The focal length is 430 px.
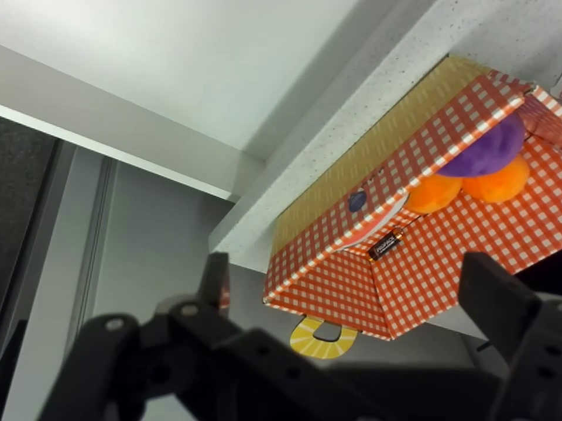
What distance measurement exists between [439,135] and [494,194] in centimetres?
11.7

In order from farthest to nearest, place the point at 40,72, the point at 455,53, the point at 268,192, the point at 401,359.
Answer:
1. the point at 401,359
2. the point at 40,72
3. the point at 268,192
4. the point at 455,53

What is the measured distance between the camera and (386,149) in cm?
34.4

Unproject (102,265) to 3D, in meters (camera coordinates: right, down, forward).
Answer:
(-0.199, 0.061, 0.468)

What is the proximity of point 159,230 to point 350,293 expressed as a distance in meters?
0.25

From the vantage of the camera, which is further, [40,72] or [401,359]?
[401,359]

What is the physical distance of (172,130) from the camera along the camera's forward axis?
534mm

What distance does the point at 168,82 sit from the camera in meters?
0.51

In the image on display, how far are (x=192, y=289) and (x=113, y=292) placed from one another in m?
0.10

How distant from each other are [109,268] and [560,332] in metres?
0.45

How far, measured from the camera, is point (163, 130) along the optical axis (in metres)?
0.52

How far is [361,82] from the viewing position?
13.97 inches

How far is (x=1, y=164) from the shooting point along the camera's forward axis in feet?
4.82

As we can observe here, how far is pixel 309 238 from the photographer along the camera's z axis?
0.37 m

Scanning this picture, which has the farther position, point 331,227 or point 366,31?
point 366,31

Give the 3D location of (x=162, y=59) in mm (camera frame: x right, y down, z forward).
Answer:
(-136, -173, 488)

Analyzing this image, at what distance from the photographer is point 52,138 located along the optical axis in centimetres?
142.5

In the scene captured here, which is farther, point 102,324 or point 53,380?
point 53,380

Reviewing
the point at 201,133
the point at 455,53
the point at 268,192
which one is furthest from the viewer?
the point at 201,133

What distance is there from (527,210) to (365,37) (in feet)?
0.82

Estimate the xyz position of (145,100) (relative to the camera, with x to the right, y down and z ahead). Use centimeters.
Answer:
(-16.7, -13.6, 52.2)

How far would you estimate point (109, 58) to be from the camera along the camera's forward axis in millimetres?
480

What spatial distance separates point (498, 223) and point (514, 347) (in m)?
0.31
